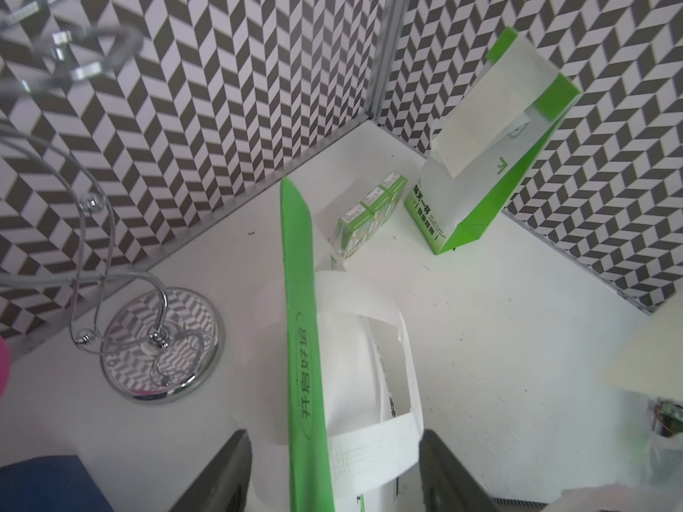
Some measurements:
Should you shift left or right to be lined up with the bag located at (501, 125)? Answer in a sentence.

That's right.

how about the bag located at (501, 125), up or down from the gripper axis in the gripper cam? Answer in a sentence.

I'd say up.

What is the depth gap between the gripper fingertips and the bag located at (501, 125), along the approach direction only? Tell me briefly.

Still 30.8 cm.

